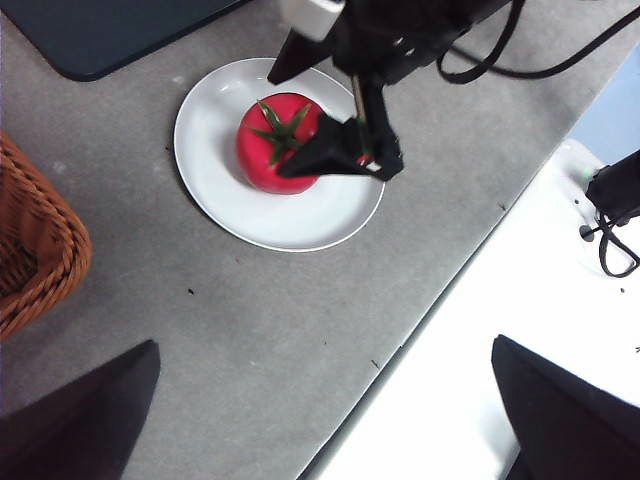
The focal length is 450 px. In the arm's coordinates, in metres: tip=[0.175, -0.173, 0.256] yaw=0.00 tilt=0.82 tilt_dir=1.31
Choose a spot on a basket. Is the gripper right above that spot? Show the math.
Basket: at (30, 241)
Going straight down, the gripper lands at: (245, 410)
Error right in the picture ~ -0.153 m
Error up in the picture ~ 0.101 m
Picture right, in the arm's axes = (cos(yaw), sin(yaw)) = (cos(0.00), sin(0.00)) = (1.000, 0.000)
Picture up, in the arm's axes = (-sin(yaw), cos(yaw)) = (0.000, 1.000)
Move = error right * picture right + error up * picture up = -0.153 * (1.000, 0.000) + 0.101 * (0.000, 1.000) = (-0.153, 0.101) m
New position = tip + move = (0.175, -0.173) + (-0.153, 0.101) = (0.022, -0.072) m
Distance to move = sqrt((-0.153)**2 + 0.101**2) = 0.183 m
Lined up (within 0.02 m)? 0.183 >= 0.02, so no
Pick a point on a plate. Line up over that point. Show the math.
Plate: at (330, 214)
Going straight down, the gripper lands at: (245, 410)
Error right in the picture ~ 0.062 m
Error up in the picture ~ 0.164 m
Picture right, in the arm's axes = (cos(yaw), sin(yaw)) = (cos(0.00), sin(0.00)) = (1.000, 0.000)
Picture up, in the arm's axes = (-sin(yaw), cos(yaw)) = (0.000, 1.000)
Move = error right * picture right + error up * picture up = 0.062 * (1.000, 0.000) + 0.164 * (0.000, 1.000) = (0.062, 0.164) m
New position = tip + move = (0.175, -0.173) + (0.062, 0.164) = (0.237, -0.009) m
Distance to move = sqrt(0.062**2 + 0.164**2) = 0.175 m
Lined up to begin with (within 0.02 m)? 0.175 >= 0.02, so no
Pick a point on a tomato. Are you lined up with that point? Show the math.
Tomato: at (271, 150)
Going straight down, the gripper lands at: (245, 410)
Error right in the picture ~ 0.000 m
Error up in the picture ~ 0.183 m
Picture right, in the arm's axes = (cos(yaw), sin(yaw)) = (cos(0.00), sin(0.00)) = (1.000, 0.000)
Picture up, in the arm's axes = (-sin(yaw), cos(yaw)) = (0.000, 1.000)
Move = error right * picture right + error up * picture up = 0.000 * (1.000, 0.000) + 0.183 * (0.000, 1.000) = (0.000, 0.183) m
New position = tip + move = (0.175, -0.173) + (0.000, 0.183) = (0.175, 0.010) m
Distance to move = sqrt(0.000**2 + 0.183**2) = 0.183 m
Lined up (within 0.02 m)? 0.183 >= 0.02, so no
